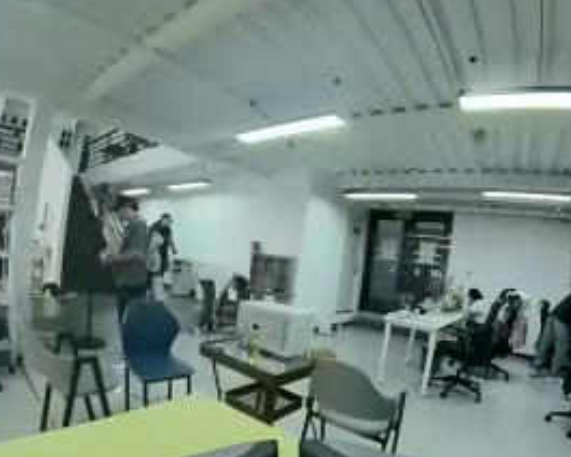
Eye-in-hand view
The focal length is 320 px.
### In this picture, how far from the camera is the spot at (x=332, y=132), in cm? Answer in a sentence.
The camera is separated from the spot at (x=332, y=132) by 552.5 cm.

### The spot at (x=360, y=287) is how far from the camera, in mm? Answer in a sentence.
The spot at (x=360, y=287) has a depth from the camera of 7383 mm.

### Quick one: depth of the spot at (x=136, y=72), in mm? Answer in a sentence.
In camera coordinates, the spot at (x=136, y=72) has a depth of 3837 mm.

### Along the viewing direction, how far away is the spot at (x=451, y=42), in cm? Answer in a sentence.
Seen from the camera, the spot at (x=451, y=42) lies at a depth of 295.5 cm.

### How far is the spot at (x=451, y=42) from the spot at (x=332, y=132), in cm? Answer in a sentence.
Between the spot at (x=451, y=42) and the spot at (x=332, y=132), the distance is 271.7 cm.

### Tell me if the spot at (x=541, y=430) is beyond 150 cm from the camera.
Yes.

